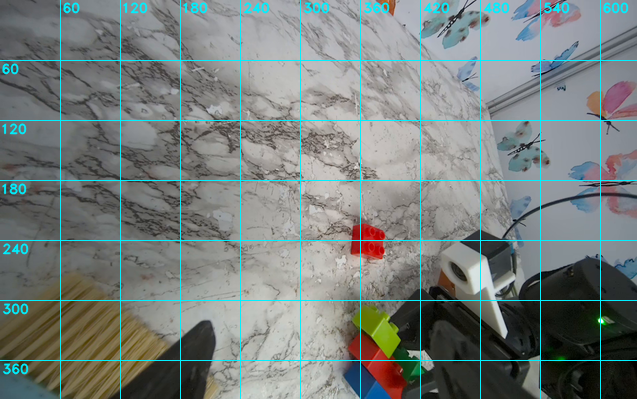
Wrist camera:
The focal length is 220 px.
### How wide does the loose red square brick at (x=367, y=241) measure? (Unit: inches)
Roughly 1.4 in.

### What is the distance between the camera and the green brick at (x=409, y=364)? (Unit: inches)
It's 8.4 in away.

